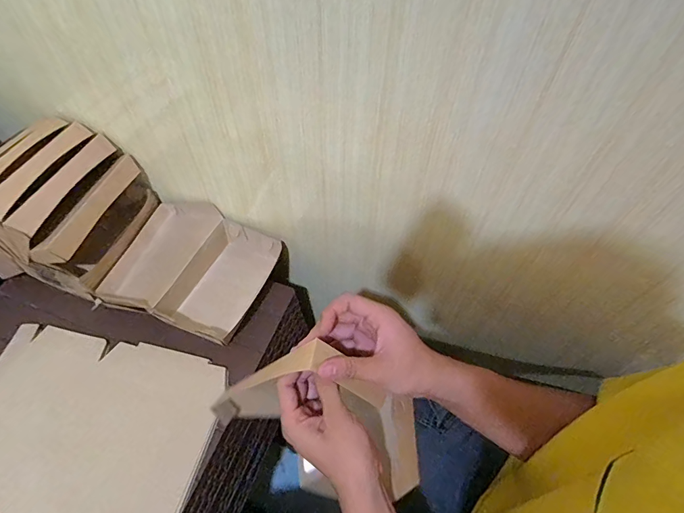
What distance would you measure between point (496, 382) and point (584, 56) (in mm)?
301

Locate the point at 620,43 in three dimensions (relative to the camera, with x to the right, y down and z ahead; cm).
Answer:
(20.0, -15.2, 27.6)

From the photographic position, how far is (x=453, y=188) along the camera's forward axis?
16.69 inches

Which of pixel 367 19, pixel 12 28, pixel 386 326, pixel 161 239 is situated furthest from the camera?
pixel 161 239

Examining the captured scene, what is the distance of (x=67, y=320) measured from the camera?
571 millimetres

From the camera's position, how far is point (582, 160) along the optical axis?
1.155 feet

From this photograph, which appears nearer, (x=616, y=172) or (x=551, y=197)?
(x=616, y=172)

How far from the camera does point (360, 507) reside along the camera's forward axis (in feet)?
1.115

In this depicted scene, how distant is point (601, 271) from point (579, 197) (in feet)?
0.408

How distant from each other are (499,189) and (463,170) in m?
0.043

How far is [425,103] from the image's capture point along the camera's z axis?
1.193 feet

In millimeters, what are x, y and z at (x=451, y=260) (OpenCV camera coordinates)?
(149, 5, 526)

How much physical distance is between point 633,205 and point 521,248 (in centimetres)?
12.4

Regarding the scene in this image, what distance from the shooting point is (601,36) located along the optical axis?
278 millimetres

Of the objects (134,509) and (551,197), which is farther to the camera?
(134,509)

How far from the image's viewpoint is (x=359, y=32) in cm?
33.4

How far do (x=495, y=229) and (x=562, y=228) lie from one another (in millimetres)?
69

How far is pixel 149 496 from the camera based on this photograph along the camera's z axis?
442 mm

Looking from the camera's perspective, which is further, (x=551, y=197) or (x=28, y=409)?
(x=28, y=409)

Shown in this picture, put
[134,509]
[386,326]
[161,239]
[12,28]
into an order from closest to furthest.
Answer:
[386,326]
[134,509]
[12,28]
[161,239]

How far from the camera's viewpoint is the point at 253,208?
0.585 metres

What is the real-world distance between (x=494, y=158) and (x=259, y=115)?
26.3 centimetres

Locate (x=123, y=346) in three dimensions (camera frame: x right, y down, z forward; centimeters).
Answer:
(-31.2, 12.8, 54.8)
